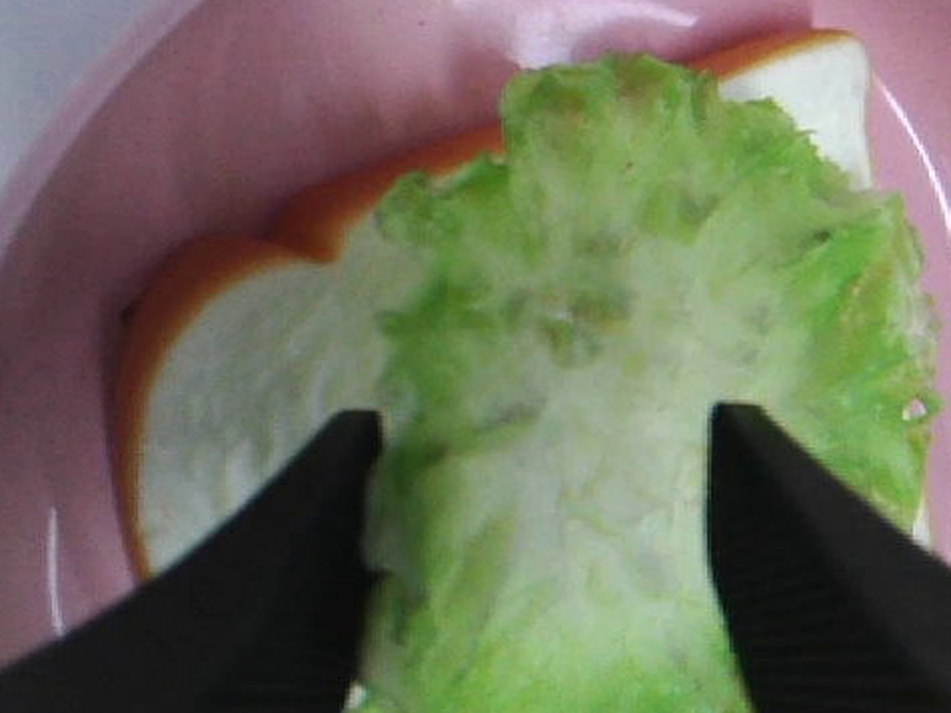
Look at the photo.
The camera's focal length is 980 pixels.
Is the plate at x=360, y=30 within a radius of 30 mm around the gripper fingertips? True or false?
false

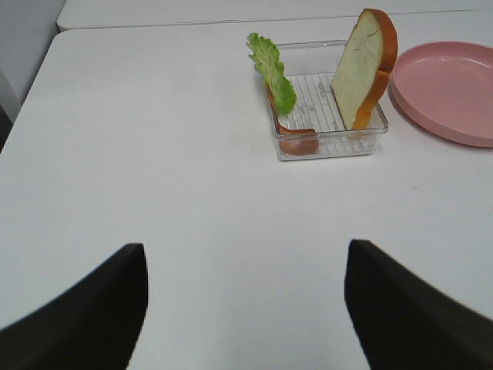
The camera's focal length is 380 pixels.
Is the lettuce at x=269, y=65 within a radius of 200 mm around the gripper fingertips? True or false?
false

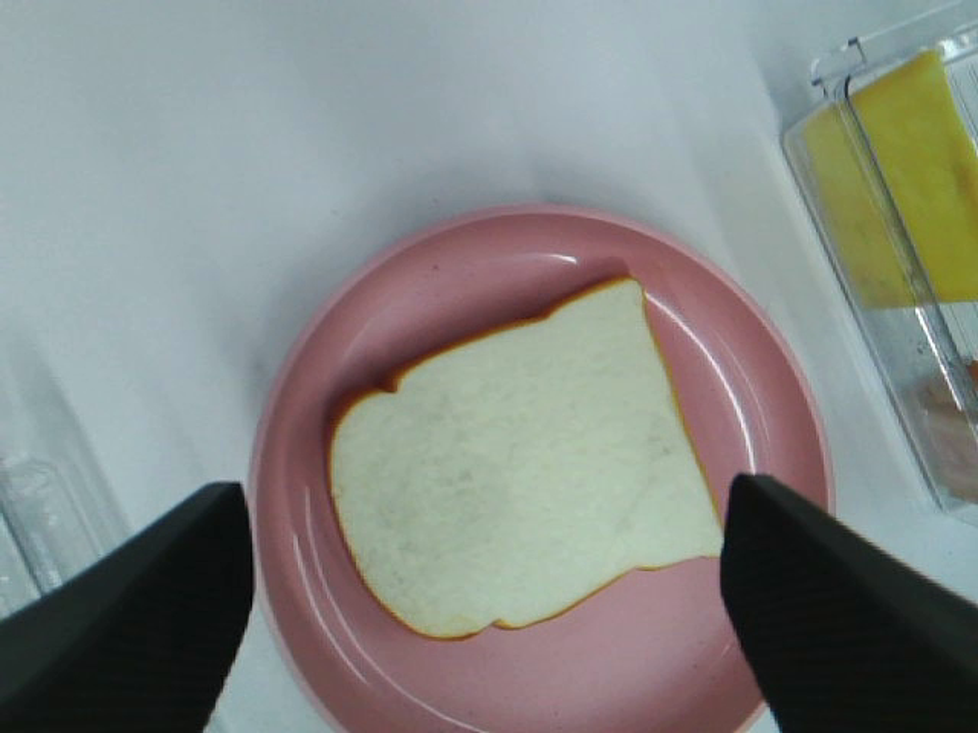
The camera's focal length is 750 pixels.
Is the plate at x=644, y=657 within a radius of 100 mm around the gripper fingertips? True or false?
false

